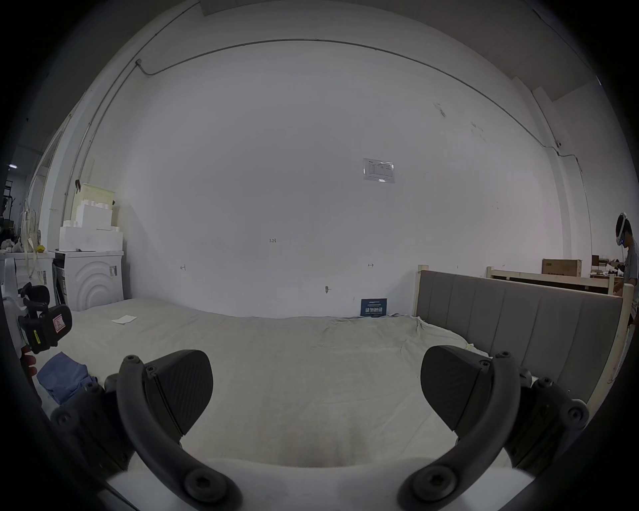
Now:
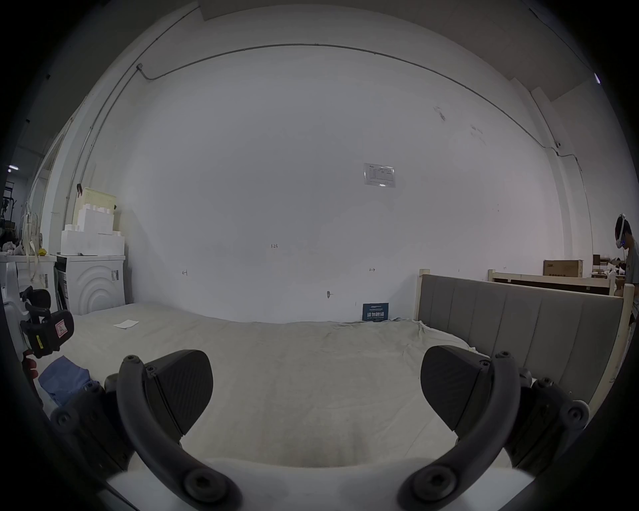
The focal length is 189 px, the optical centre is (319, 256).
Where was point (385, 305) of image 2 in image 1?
[384, 301]
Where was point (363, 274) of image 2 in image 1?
[361, 270]
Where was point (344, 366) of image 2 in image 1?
[342, 361]
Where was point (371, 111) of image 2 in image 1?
[371, 107]
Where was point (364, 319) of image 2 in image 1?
[363, 315]
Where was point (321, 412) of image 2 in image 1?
[319, 407]
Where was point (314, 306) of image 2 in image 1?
[312, 301]
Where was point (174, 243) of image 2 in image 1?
[172, 237]
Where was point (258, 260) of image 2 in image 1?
[256, 254]
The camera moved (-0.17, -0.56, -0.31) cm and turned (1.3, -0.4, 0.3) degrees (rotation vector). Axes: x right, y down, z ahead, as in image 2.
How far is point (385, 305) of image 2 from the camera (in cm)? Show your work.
In image 1: (384, 301)
Lens distortion: small
Without the rotation = (384, 301) rotated by (-1.3, 0.4, -0.3) degrees = (386, 305)
Disparity in x = 386 - 385 = 1 px, too small to triangulate
Estimated depth: about 114.8 cm
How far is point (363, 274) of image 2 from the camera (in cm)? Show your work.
In image 1: (361, 270)
Lens distortion: small
Without the rotation = (361, 270) rotated by (-1.3, 0.4, -0.3) degrees = (363, 274)
Disparity in x = 363 - 363 = 0 px, too small to triangulate
Estimated depth: about 114.4 cm
